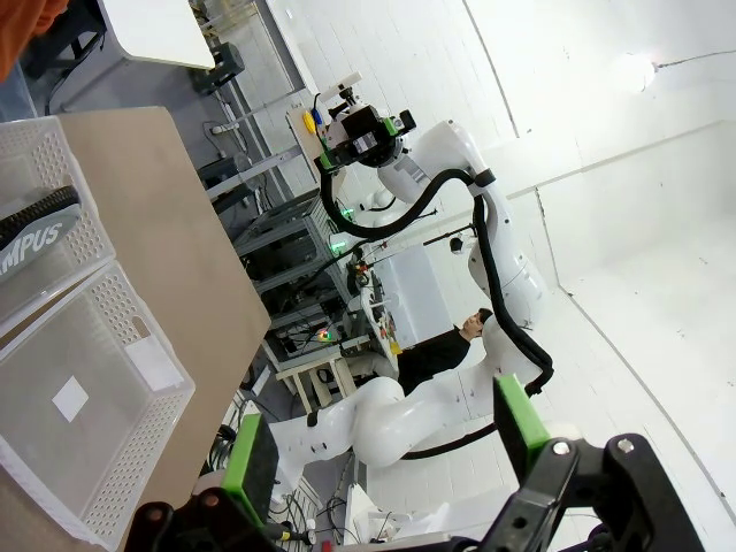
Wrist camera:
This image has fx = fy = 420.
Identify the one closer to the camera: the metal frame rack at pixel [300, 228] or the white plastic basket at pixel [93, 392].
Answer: The white plastic basket
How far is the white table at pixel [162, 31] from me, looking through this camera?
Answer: 0.882 m
